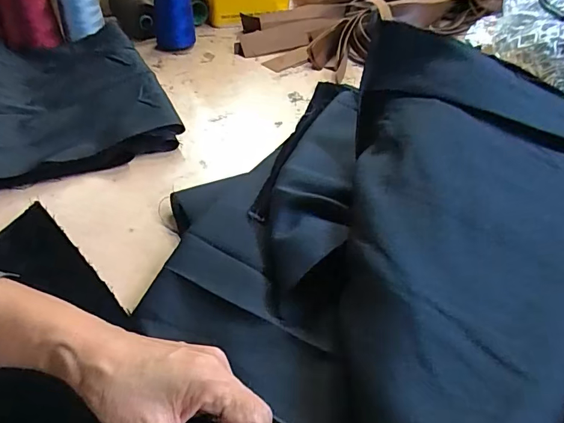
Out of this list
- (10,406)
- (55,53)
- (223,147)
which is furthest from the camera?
(55,53)

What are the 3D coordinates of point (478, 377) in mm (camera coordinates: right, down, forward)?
(103, 88, 239)

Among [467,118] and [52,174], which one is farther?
[52,174]

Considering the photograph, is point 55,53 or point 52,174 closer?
point 52,174

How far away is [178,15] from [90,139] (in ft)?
0.980

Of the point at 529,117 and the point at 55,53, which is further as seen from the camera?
the point at 55,53

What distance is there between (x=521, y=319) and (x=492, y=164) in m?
0.120

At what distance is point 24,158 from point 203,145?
0.662 ft

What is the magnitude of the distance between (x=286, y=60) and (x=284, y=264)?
453 mm

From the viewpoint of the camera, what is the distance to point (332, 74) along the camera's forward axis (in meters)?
0.653

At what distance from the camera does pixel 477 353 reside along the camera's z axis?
0.246 metres

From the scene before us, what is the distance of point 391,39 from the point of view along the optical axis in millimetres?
386

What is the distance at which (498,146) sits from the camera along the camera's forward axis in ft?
1.105

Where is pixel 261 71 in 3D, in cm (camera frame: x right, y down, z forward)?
(-3.4, -22.3, 66.8)

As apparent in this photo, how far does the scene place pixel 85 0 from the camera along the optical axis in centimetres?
63.8

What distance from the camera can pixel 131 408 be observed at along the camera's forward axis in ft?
0.694

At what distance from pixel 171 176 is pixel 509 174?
0.328m

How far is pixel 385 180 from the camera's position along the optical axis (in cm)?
32.6

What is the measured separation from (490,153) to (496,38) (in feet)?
1.459

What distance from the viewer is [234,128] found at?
0.547 metres

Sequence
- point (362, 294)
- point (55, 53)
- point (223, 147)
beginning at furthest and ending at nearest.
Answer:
point (55, 53) → point (223, 147) → point (362, 294)

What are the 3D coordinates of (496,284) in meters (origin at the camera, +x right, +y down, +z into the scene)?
(0.126, 0.043, 0.266)

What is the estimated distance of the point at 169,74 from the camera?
63.7 centimetres
